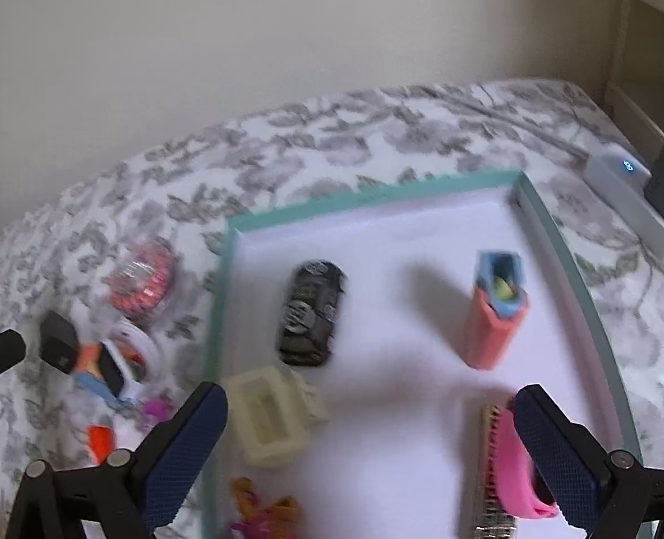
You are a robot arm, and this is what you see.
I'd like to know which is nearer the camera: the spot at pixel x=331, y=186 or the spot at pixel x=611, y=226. the spot at pixel x=611, y=226
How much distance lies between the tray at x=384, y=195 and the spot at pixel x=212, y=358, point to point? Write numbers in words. one hundred sixty-four millimetres
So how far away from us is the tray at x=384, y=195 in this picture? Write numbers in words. two hundred forty-nine millimetres
